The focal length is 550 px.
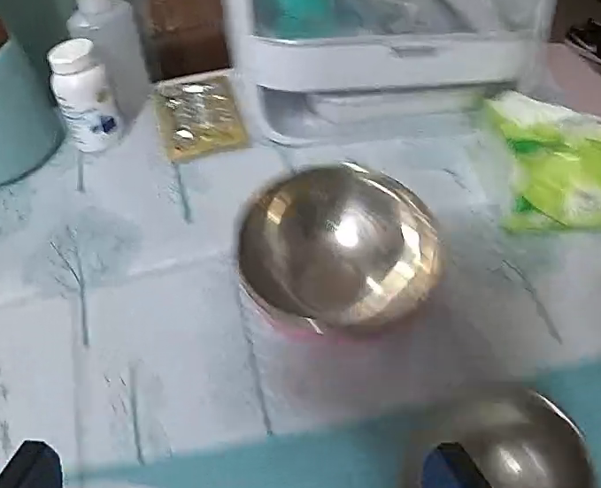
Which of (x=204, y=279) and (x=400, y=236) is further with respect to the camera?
(x=204, y=279)

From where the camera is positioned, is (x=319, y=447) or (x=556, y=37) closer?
(x=319, y=447)

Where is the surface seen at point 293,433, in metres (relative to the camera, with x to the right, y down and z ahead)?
(-0.003, 0.113, 0.311)

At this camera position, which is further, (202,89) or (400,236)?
(202,89)

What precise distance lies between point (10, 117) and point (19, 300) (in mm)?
165

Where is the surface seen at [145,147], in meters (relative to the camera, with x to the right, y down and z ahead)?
(-0.138, -0.090, 0.474)

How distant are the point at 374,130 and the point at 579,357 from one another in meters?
0.253

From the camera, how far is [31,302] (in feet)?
1.211

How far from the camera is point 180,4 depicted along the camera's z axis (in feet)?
1.770

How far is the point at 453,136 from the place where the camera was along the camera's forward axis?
47.9 cm

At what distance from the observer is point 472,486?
0.305 ft

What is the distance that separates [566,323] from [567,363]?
0.109ft

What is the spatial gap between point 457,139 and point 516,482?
31.1 cm

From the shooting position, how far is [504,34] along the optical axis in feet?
1.283

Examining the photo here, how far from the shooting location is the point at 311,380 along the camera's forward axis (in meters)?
0.332

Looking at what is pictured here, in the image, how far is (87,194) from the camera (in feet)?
1.436

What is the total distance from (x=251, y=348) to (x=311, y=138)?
0.201m

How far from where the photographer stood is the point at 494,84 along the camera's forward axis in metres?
0.424

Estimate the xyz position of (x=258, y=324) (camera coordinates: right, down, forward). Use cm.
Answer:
(-2.7, 5.3, 35.8)

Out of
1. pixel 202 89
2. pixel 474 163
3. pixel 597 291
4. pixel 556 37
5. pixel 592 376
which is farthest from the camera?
pixel 556 37

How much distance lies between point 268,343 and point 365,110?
0.214 meters

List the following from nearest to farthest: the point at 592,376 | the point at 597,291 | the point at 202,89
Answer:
the point at 592,376
the point at 597,291
the point at 202,89

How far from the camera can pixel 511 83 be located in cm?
42.4
